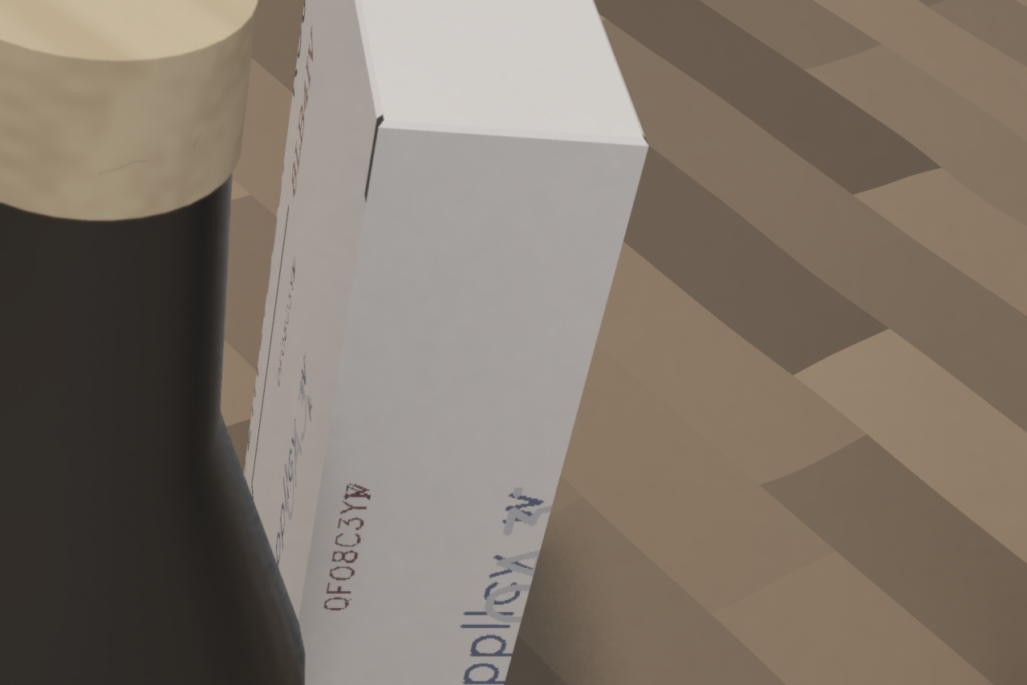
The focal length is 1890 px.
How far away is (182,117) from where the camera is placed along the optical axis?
17.1cm

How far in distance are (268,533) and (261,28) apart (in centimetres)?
28.7

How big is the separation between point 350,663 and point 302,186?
8.8 centimetres

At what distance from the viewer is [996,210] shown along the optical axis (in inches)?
24.56

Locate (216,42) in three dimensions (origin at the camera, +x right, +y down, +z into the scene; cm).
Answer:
(-2.7, -2.7, 16.9)

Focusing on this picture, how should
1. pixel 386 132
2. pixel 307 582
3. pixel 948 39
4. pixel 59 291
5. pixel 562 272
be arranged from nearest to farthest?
pixel 59 291, pixel 386 132, pixel 562 272, pixel 307 582, pixel 948 39

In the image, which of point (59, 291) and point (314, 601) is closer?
point (59, 291)

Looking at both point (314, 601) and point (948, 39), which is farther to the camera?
point (948, 39)

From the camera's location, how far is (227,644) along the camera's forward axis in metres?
0.212

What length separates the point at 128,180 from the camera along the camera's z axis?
172mm

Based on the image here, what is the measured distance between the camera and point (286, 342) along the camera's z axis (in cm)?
36.7

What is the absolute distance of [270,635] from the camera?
22.2 centimetres

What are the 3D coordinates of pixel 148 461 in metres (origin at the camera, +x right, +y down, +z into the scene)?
(-0.038, 0.012, 0.195)

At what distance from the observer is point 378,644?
1.115 ft

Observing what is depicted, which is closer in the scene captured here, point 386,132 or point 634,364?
point 386,132

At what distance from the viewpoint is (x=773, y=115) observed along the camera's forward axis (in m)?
0.646

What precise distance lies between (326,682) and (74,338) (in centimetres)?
17.5

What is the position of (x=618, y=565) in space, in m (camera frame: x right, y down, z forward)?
(0.026, 0.054, 0.460)

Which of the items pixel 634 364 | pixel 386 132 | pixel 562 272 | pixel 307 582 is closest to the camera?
pixel 386 132

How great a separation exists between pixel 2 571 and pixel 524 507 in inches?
5.45

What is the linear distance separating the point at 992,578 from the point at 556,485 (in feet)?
0.657

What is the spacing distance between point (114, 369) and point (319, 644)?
16.1cm

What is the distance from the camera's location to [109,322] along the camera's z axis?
7.14 inches
